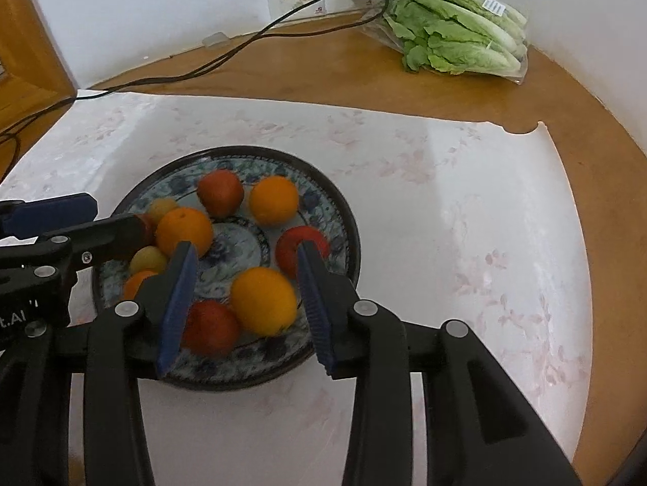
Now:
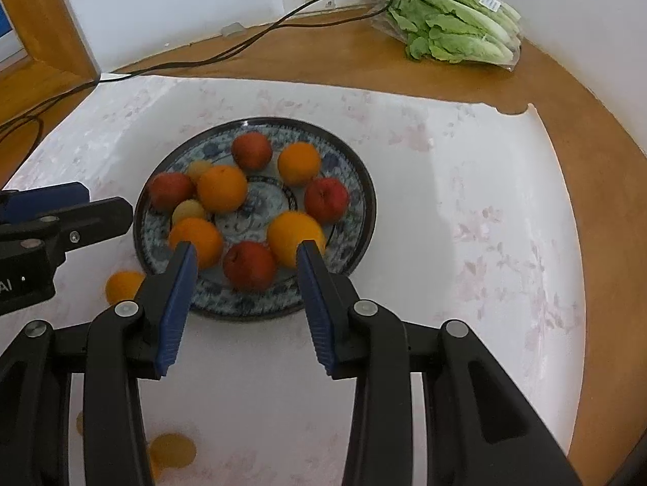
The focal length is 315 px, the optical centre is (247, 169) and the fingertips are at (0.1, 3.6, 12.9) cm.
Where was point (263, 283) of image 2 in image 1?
[223, 349]
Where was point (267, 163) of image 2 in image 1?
[238, 202]
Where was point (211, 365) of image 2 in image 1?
[172, 430]
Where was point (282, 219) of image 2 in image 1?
[249, 275]
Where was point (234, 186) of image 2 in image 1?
[198, 231]
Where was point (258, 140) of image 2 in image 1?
[227, 177]
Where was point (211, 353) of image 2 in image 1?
[172, 418]
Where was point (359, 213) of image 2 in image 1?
[341, 266]
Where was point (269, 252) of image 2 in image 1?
[233, 314]
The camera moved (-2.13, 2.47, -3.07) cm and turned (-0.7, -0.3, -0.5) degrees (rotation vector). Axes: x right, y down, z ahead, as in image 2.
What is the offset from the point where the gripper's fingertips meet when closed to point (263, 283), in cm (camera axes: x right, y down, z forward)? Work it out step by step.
Same point in image 1: (223, 349)
Lens distortion: too large to triangulate
Depth: about 17.3 cm
Right of the camera: about 0.9 cm
Down from the camera: about 6.6 cm
From the fingertips = (right, down, depth) - fingertips = (0.9, 6.6, 17.3) - (0.1, 3.6, 12.9) = (0.8, 3.0, 4.4) cm
If I closed now, would that point be between the fingertips? no
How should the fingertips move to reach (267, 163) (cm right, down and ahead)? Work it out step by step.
Same point in image 1: (238, 202)
Lens distortion: small
Corrected for the turn = (238, 202) rotated by (0.7, 0.3, 0.5) degrees = (239, 198)
Shift in y = 198 - 163 = 35 px
Pixels from centre = 198 - 169 = 29 px
Depth = (focal length * move down - pixels from centre * move ahead) / shift = (315 * 2.47 - 29 * (-3.07)) / 35 = (778.05 - (-89.03)) / 35 = 867.08 / 35 = 24.8 cm
Right of the camera = (x - centre x) * depth / focal length = (267 - 247) * 24.8 / 315 = 1.6 cm
Down from the camera = (y - centre y) * depth / focal length = (163 - 169) * 24.8 / 315 = -0.5 cm
From the fingertips = (right, down, depth) - fingertips = (1.6, -0.5, 24.8) - (0.1, 3.6, 12.9) = (1.5, -4.1, 11.9) cm
If I closed now, would that point be between the fingertips? no
